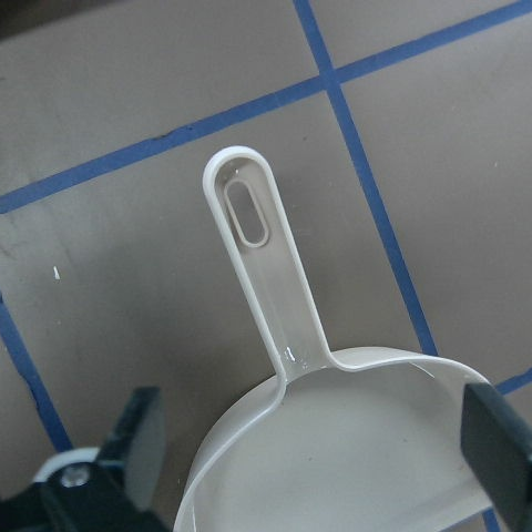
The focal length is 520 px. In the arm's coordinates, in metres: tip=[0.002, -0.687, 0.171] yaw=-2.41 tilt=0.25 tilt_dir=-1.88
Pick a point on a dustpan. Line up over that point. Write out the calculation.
Dustpan: pixel (346, 442)
Where the gripper would land: (260, 328)
Offset right in the picture ≈ 0.067 m
Offset up in the picture ≈ -0.093 m
Picture right, in the arm's axes = (cos(yaw), sin(yaw)) = (cos(-2.41), sin(-2.41)) = (-0.744, -0.668)
Picture up, in the arm's axes = (-sin(yaw), cos(yaw)) = (0.668, -0.744)
Move = offset right × picture right + offset up × picture up = 0.067 × (-0.744, -0.668) + (-0.093) × (0.668, -0.744) = (-0.112, 0.024) m
Goal = tip + move = (0.002, -0.687) + (-0.112, 0.024) = (-0.110, -0.663) m
Distance to move = √((-0.112)² + 0.024²) = 0.115 m
Already lined up (within 0.02 m)? 0.115 ≥ 0.02, so no
